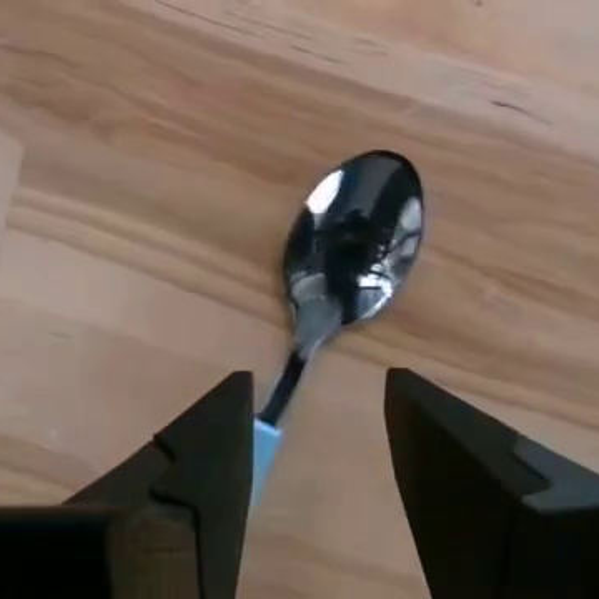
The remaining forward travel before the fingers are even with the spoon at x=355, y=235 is 1.2 inches.
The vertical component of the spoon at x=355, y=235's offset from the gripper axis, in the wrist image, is 1.0 inches up.
